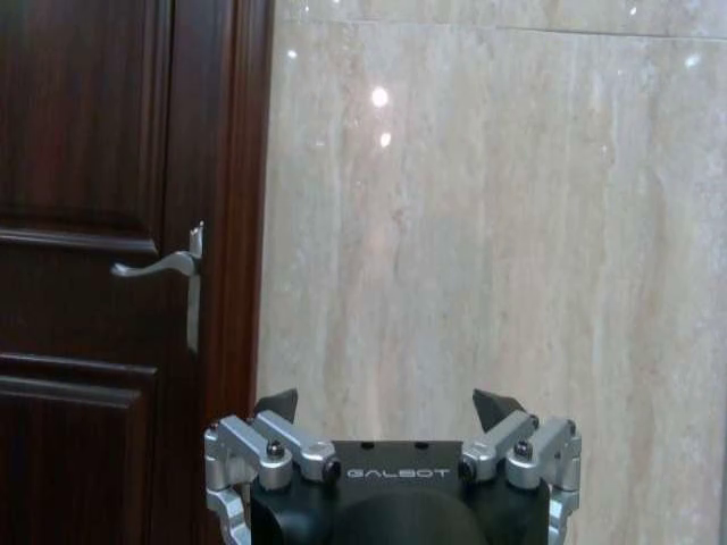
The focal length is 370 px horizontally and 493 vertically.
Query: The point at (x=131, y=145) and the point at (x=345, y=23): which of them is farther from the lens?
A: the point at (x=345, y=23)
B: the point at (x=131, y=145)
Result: B
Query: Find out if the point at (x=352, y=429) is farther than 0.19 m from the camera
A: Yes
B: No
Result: A
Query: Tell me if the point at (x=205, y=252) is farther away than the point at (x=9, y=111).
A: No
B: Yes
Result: A
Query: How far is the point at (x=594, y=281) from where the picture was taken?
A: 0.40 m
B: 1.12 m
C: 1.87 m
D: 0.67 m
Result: A
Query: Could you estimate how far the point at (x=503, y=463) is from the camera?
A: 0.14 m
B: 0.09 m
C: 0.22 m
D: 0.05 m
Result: A
